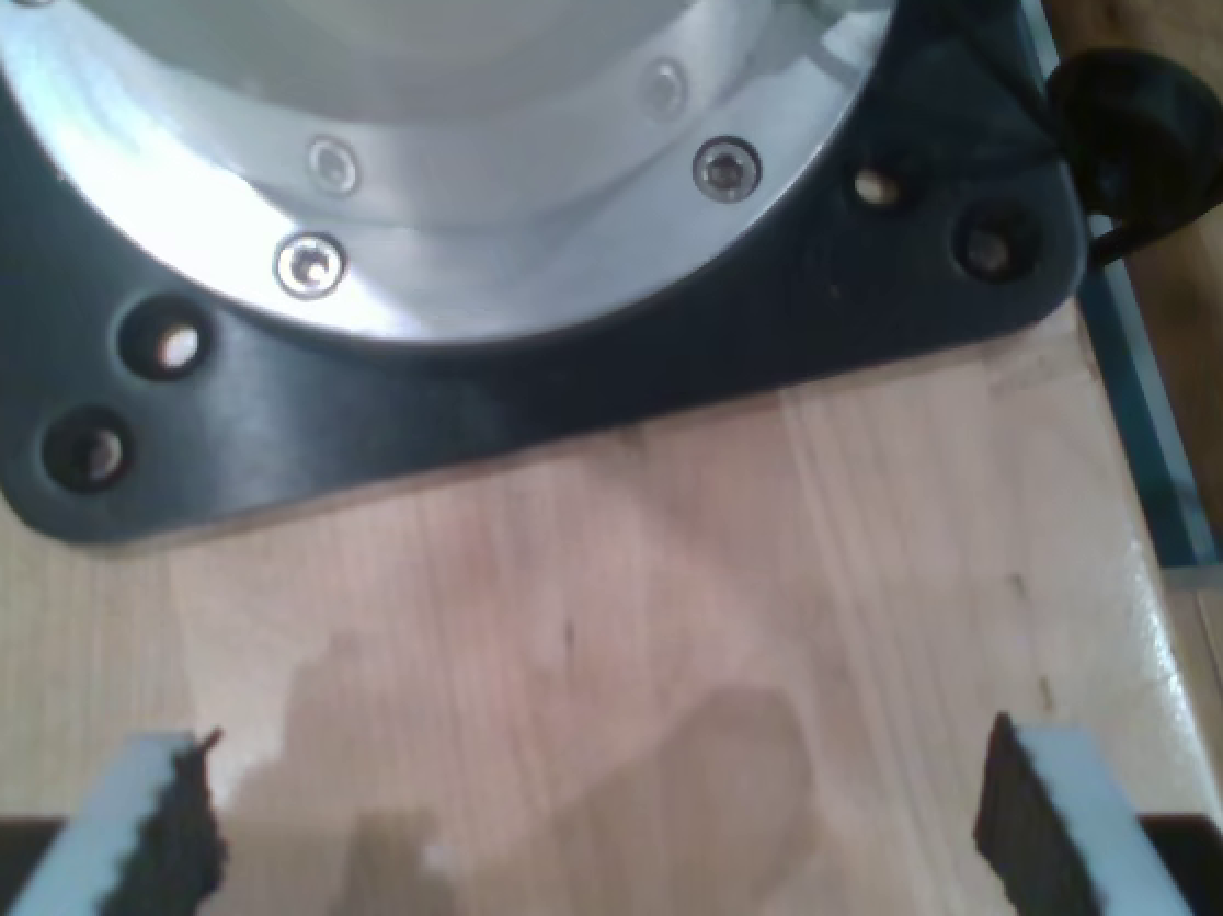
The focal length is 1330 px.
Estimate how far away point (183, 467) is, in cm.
17.8
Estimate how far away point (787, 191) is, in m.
0.17
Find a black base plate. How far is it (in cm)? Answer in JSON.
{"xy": [288, 417], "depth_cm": 17.9}
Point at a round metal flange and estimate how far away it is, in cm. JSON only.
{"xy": [551, 215], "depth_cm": 17.0}
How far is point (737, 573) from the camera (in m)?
0.18
